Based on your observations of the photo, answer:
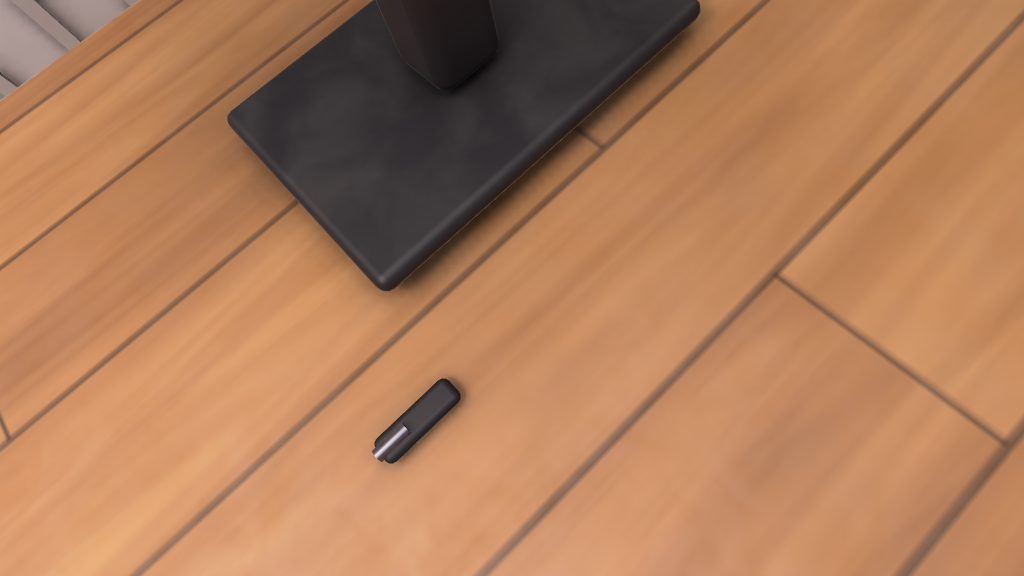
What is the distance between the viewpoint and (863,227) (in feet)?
0.936

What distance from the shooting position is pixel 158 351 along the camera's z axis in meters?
0.324

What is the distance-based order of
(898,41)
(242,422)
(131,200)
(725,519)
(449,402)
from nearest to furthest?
(725,519) < (449,402) < (242,422) < (898,41) < (131,200)

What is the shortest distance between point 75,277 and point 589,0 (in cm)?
37.5

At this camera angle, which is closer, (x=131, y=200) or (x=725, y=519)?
(x=725, y=519)

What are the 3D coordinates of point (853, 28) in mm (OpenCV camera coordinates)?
(208, -158, 333)

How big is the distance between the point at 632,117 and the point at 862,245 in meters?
0.145

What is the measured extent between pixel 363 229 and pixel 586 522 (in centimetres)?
19.1

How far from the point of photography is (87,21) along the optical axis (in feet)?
3.998

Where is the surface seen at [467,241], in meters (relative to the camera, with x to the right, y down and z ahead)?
(-0.026, -0.027, 0.319)

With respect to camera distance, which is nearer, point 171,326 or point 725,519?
point 725,519

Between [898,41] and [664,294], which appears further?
[898,41]

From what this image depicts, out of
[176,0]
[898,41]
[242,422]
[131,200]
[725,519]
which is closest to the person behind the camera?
[725,519]

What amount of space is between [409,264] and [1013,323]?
0.968 feet

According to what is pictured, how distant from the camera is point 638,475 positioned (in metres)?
0.258

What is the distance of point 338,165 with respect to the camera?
0.324 meters

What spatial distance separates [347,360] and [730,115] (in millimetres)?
264

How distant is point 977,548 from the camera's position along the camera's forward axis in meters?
0.227

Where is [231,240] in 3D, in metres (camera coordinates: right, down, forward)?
(-0.178, -0.030, 0.347)

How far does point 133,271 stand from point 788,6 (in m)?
0.451

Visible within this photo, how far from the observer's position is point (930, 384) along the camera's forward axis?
253mm

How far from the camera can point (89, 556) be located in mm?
284

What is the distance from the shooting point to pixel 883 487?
0.788ft
